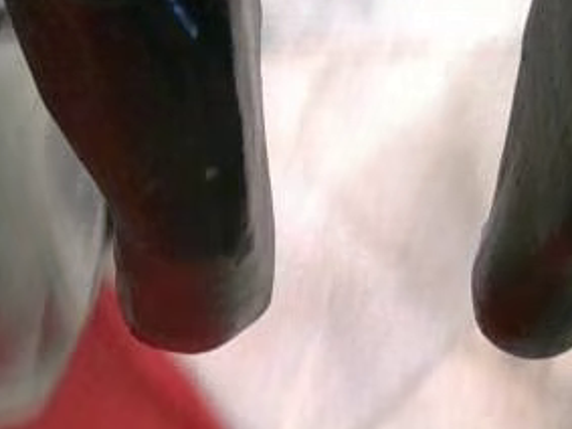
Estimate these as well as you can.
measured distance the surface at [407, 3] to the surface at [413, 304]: 20.4 cm
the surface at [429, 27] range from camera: 56.0 cm
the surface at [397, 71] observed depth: 55.5 cm
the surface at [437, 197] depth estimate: 55.2 cm
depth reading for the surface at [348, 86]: 55.0 cm
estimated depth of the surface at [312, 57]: 54.8 cm
